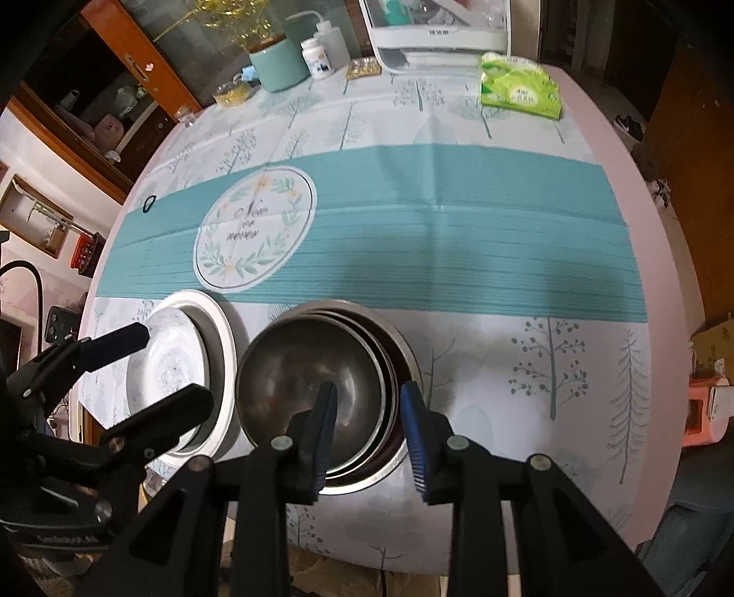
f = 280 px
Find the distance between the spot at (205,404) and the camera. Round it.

Looks like 0.10 m.

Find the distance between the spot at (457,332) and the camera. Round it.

Looks like 0.24 m.

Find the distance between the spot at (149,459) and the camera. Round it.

Looks like 0.07 m.

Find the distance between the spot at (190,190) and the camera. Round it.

Looks like 0.41 m.

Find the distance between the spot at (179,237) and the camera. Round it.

Looks like 0.37 m.

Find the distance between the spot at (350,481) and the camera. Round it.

Looks like 0.17 m.

